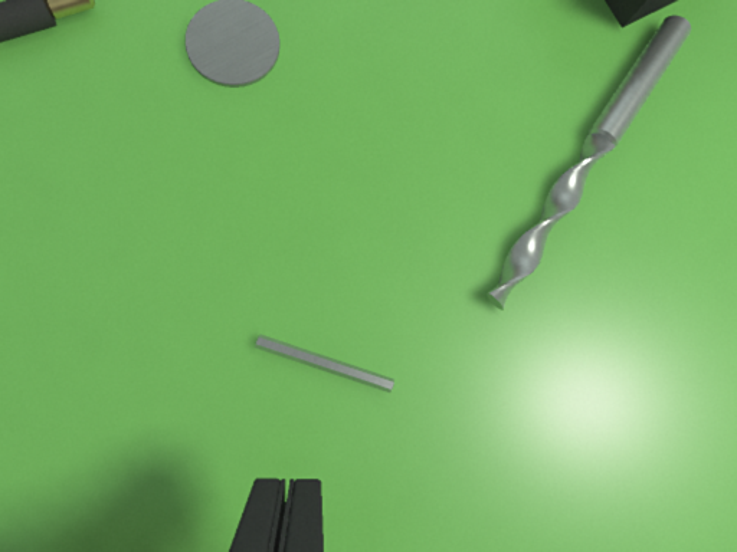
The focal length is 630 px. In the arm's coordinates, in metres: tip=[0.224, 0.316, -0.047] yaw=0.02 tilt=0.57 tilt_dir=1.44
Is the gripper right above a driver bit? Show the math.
Driver bit: at (324, 362)
Where the gripper would land: (290, 481)
Error right in the picture ≈ 0.007 m
Error up in the picture ≈ 0.028 m
Picture right, in the arm's axes = (cos(yaw), sin(yaw)) = (cos(0.02), sin(0.02)) = (1.000, 0.020)
Picture up, in the arm's axes = (-sin(yaw), cos(yaw)) = (-0.020, 1.000)
Move = error right * picture right + error up * picture up = 0.007 * (1.000, 0.020) + 0.028 * (-0.020, 1.000) = (0.006, 0.028) m
Target = tip + move = (0.224, 0.316) + (0.006, 0.028) = (0.230, 0.344) m
Distance to move = sqrt(0.006^2 + 0.028^2) = 0.029 m
Lined up (within 0.02 m)? 0.029 >= 0.02, so no
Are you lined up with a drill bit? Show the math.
Drill bit: at (593, 148)
Where the gripper would land: (290, 481)
Error right in the picture ≈ 0.076 m
Error up in the picture ≈ 0.086 m
Picture right, in the arm's axes = (cos(yaw), sin(yaw)) = (cos(0.02), sin(0.02)) = (1.000, 0.020)
Picture up, in the arm's axes = (-sin(yaw), cos(yaw)) = (-0.020, 1.000)
Move = error right * picture right + error up * picture up = 0.076 * (1.000, 0.020) + 0.086 * (-0.020, 1.000) = (0.074, 0.088) m
Target = tip + move = (0.224, 0.316) + (0.074, 0.088) = (0.298, 0.404) m
Distance to move = sqrt(0.074^2 + 0.088^2) = 0.115 m
Lined up (within 0.02 m)? 0.115 >= 0.02, so no
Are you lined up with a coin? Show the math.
Coin: at (232, 43)
Where the gripper would land: (290, 481)
Error right in the picture ≈ -0.019 m
Error up in the picture ≈ 0.110 m
Picture right, in the arm's axes = (cos(yaw), sin(yaw)) = (cos(0.02), sin(0.02)) = (1.000, 0.020)
Picture up, in the arm's axes = (-sin(yaw), cos(yaw)) = (-0.020, 1.000)
Move = error right * picture right + error up * picture up = -0.019 * (1.000, 0.020) + 0.110 * (-0.020, 1.000) = (-0.021, 0.110) m
Target = tip + move = (0.224, 0.316) + (-0.021, 0.110) = (0.203, 0.426) m
Distance to move = sqrt((-0.021)^2 + 0.110^2) = 0.112 m
Lined up (within 0.02 m)? 0.112 >= 0.02, so no
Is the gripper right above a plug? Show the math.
Plug: at (35, 15)
Where the gripper would land: (290, 481)
Error right in the picture ≈ -0.066 m
Error up in the picture ≈ 0.110 m
Picture right, in the arm's axes = (cos(yaw), sin(yaw)) = (cos(0.02), sin(0.02)) = (1.000, 0.020)
Picture up, in the arm's axes = (-sin(yaw), cos(yaw)) = (-0.020, 1.000)
Move = error right * picture right + error up * picture up = -0.066 * (1.000, 0.020) + 0.110 * (-0.020, 1.000) = (-0.068, 0.109) m
Target = tip + move = (0.224, 0.316) + (-0.068, 0.109) = (0.156, 0.425) m
Distance to move = sqrt((-0.068)^2 + 0.109^2) = 0.128 m
Lined up (within 0.02 m)? 0.128 >= 0.02, so no
